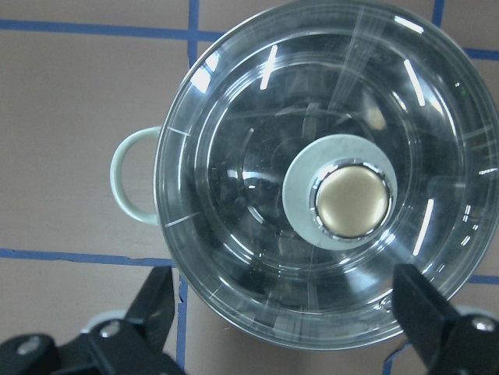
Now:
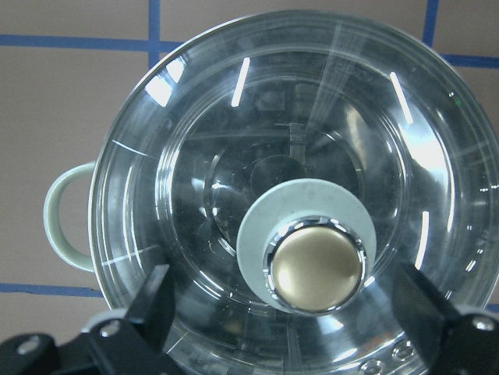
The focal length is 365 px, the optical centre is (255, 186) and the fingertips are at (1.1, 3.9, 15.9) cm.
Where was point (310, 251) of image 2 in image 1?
[348, 187]
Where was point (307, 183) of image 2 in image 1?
[342, 137]
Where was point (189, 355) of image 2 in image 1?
[224, 304]
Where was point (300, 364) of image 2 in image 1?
[317, 308]
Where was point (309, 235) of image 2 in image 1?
[346, 174]
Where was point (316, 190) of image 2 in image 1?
[350, 143]
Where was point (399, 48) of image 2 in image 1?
[417, 32]
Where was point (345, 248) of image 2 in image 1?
[375, 184]
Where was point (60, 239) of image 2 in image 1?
[124, 199]
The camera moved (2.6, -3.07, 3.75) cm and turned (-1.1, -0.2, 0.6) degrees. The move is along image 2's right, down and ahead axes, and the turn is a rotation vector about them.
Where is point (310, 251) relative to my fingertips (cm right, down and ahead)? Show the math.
Match in image 1: (348, 187)
Lens distortion: small
Corrected for the turn = (348, 187) rotated by (1.1, 0.2, -0.6) degrees = (349, 179)
Disparity in y = 179 - 251 = -72 px
Pixels from centre = 179 - 186 = -7 px
Depth = (focal length * move down - pixels from centre * move ahead) / disparity = (365 * (-3.07) - (-7) * 3.75) / (-72) = (-1120.55 - (-26.25)) / (-72) = -1094.3 / (-72) = 15.2 cm
Right of the camera = (x - centre x) * depth / focal length = (310 - 255) * 15.2 / 365 = 2.3 cm
Down from the camera = (y - centre y) * depth / focal length = (251 - 186) * 15.2 / 365 = 2.7 cm
From the fingertips = (right, down, depth) - fingertips = (2.3, 2.7, 15.2) - (1.1, 3.9, 15.9) = (1.2, -1.2, -0.7) cm
Would the fingertips close on that exact spot? maybe
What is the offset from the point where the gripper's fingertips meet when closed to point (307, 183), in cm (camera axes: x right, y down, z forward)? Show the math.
Match in image 1: (342, 137)
Lens distortion: small
Corrected for the turn = (342, 137) rotated by (1.1, 0.2, -0.6) degrees = (343, 129)
Disparity in y = 129 - 183 = -54 px
Pixels from centre = 129 - 186 = -57 px
Depth = (focal length * move down - pixels from centre * move ahead) / disparity = (365 * (-3.07) - (-57) * 3.75) / (-54) = (-1120.55 - (-213.75)) / (-54) = -906.8 / (-54) = 16.8 cm
Right of the camera = (x - centre x) * depth / focal length = (307 - 255) * 16.8 / 365 = 2.4 cm
Down from the camera = (y - centre y) * depth / focal length = (183 - 186) * 16.8 / 365 = -0.1 cm
From the fingertips = (right, down, depth) - fingertips = (2.4, -0.1, 16.8) - (1.1, 3.9, 15.9) = (1.3, -4.0, 0.9) cm
Would the fingertips close on that exact spot? no
